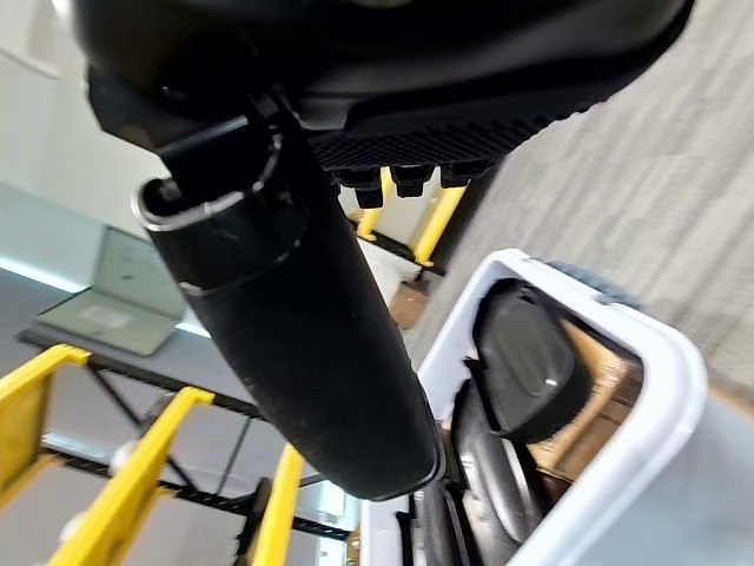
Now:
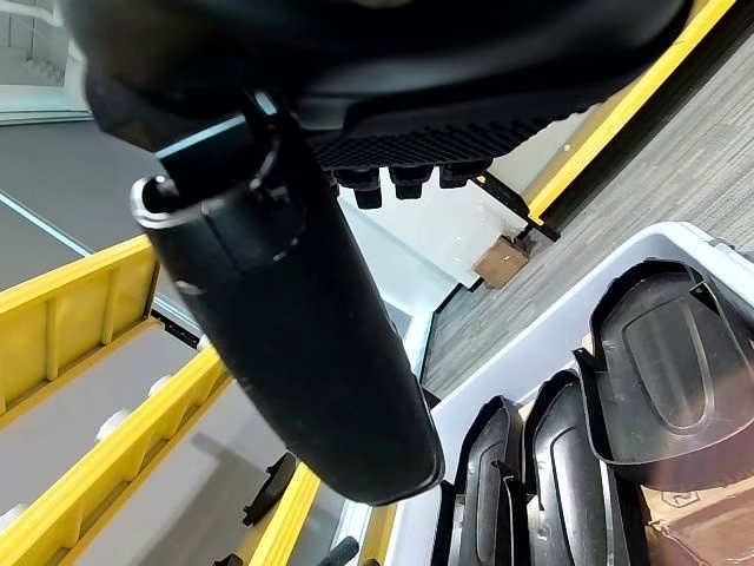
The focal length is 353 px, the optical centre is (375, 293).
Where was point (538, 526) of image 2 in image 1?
[477, 514]
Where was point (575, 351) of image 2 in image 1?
[465, 360]
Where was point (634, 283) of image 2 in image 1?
[492, 299]
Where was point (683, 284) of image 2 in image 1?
[517, 293]
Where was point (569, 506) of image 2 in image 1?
[494, 487]
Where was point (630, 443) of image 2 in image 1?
[512, 416]
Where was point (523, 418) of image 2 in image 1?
[447, 430]
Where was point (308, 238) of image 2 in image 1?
on the gripper
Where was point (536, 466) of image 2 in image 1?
[465, 466]
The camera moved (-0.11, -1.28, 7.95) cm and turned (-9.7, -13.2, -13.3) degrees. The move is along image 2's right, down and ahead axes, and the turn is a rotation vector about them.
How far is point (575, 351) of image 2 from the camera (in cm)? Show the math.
Match in image 1: (465, 360)
Lens distortion: small
Without the rotation = (465, 360) rotated by (9.7, 13.2, 13.3) degrees = (542, 333)
Parallax in x = 542 - 575 = -33 px
Pixels from centre = 542 - 375 = 167 px
Depth = (focal length * move right - pixels from centre * move ahead) / parallax = (353 * (-0.11) - 167 * 7.95) / (-33) = (-38.83 - 1327.65) / (-33) = -1366.48 / (-33) = 41.4 cm
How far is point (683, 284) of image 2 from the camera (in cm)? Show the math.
Match in image 1: (517, 293)
Lens distortion: small
Without the rotation = (517, 293) rotated by (9.7, 13.2, 13.3) degrees = (627, 277)
Parallax in x = 627 - 683 = -56 px
Pixels from centre = 627 - 375 = 252 px
Depth = (focal length * move right - pixels from centre * move ahead) / parallax = (353 * (-0.11) - 252 * 7.95) / (-56) = (-38.83 - 2003.4) / (-56) = -2042.23 / (-56) = 36.5 cm
